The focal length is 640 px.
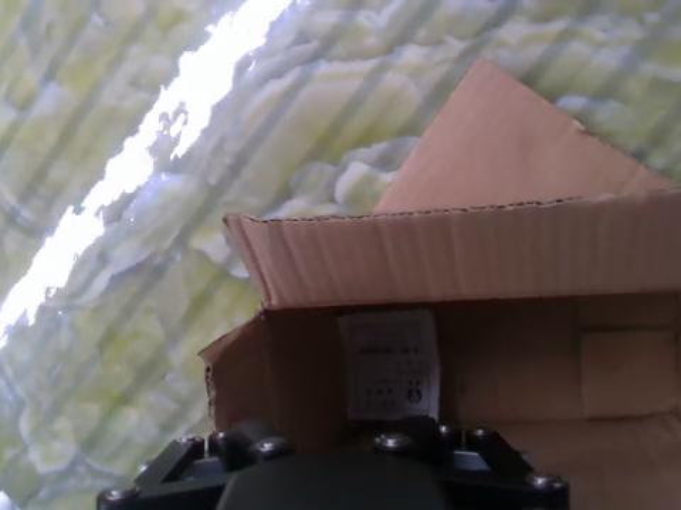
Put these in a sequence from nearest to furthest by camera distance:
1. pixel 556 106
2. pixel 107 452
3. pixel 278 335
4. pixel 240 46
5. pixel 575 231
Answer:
pixel 575 231
pixel 278 335
pixel 556 106
pixel 240 46
pixel 107 452

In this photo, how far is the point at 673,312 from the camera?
37.3 cm

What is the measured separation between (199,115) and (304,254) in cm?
23.9

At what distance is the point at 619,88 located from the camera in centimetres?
38.4

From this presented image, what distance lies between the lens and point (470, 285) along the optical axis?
10.17 inches

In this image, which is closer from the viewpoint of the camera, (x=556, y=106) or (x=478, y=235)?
(x=478, y=235)

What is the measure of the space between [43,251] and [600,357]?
404 mm

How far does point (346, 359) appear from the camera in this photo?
16.38 inches

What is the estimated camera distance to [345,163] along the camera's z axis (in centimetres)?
43.1

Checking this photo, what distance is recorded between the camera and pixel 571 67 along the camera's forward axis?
0.390 m

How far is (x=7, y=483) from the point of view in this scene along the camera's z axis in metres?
0.521

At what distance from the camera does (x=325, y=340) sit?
1.266ft

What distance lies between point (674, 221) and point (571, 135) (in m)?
0.172

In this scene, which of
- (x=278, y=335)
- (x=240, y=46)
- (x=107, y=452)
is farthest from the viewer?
(x=107, y=452)

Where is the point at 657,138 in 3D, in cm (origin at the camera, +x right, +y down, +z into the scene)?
(18.9, -7.0, 38.2)

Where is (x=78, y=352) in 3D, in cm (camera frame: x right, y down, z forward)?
(-20.0, 7.4, 49.5)

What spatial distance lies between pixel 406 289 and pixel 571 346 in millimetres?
173

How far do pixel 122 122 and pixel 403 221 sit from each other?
0.307 m

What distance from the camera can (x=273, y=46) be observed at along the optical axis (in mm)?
437

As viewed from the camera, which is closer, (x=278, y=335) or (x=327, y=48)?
(x=278, y=335)

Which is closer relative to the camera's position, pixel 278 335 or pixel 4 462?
pixel 278 335

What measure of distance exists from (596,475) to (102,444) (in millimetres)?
358

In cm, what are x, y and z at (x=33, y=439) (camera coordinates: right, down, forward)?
(-24.2, 14.6, 51.2)
